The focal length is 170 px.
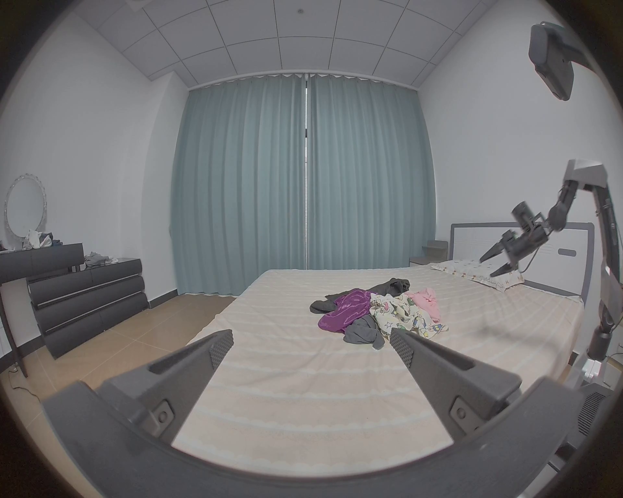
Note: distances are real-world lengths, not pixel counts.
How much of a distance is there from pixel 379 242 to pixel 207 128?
248.8cm

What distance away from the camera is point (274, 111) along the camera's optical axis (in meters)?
1.606

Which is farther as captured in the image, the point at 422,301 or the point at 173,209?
the point at 173,209

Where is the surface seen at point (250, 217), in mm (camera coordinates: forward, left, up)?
(1720, 630, 342)

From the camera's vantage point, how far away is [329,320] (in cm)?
55.2

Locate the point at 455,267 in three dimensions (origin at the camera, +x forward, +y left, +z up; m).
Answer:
(1.098, -1.190, -0.154)

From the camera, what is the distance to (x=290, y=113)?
1.614 metres

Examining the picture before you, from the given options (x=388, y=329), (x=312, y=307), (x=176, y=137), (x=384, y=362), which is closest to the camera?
(x=384, y=362)

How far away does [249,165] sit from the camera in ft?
5.459

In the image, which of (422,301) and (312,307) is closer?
(422,301)

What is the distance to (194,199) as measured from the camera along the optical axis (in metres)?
1.673

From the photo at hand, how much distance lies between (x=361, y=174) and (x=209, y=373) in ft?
6.474

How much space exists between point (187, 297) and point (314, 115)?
8.792 ft

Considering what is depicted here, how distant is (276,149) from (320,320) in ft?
5.783

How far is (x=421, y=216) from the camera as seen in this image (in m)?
1.813

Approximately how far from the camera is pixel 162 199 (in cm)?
152.4

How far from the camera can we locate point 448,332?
17.31 inches

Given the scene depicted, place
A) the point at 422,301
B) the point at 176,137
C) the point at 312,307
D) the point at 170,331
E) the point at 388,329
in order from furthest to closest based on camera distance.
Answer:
the point at 176,137 > the point at 170,331 > the point at 312,307 > the point at 422,301 > the point at 388,329

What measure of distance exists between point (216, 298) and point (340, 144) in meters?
2.301

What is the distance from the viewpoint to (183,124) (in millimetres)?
1555

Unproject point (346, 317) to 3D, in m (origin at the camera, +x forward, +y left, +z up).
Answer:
(0.537, -0.123, -0.231)

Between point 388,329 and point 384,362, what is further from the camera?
point 388,329

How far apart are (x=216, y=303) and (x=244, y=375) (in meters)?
1.621
